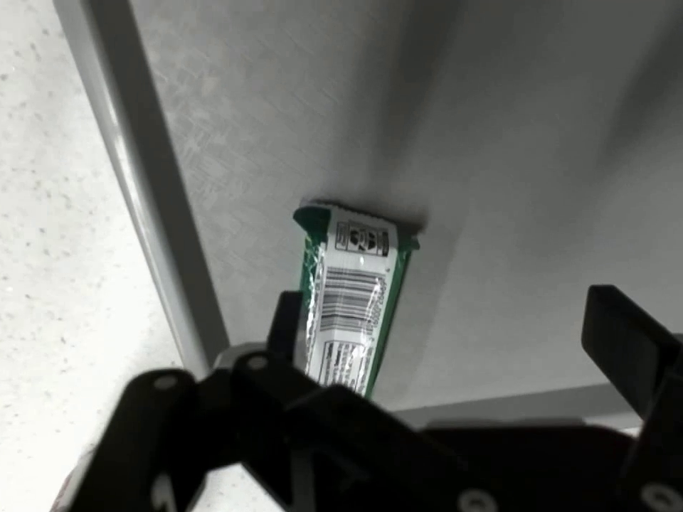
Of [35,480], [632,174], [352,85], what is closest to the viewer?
[352,85]

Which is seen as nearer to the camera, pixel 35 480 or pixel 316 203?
pixel 316 203

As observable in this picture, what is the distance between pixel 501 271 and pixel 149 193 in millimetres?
162

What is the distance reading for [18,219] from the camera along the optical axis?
231mm

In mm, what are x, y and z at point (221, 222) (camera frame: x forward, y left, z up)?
(231, 53, 15)

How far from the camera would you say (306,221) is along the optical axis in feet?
0.718

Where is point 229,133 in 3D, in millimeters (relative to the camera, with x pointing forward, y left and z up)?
(213, 46, 50)

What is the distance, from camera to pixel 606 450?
0.284ft

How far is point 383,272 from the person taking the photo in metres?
0.219

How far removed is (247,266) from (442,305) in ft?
0.318

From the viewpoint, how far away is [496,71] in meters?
0.204

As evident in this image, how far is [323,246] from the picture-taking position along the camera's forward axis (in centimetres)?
21.5

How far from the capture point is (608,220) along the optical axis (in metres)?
0.237

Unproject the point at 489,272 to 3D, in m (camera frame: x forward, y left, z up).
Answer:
(0.248, -0.071, -0.008)

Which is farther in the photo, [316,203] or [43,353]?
[43,353]

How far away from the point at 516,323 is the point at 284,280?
0.390 ft

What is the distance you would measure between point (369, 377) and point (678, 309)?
162mm

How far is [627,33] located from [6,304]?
0.297 m

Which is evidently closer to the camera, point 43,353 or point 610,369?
point 610,369

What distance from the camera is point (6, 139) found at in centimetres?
21.3

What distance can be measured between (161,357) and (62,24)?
16.1 centimetres

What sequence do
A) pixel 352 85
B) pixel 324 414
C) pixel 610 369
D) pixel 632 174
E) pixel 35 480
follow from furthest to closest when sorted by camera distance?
1. pixel 35 480
2. pixel 632 174
3. pixel 352 85
4. pixel 610 369
5. pixel 324 414

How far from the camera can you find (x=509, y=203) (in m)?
0.231
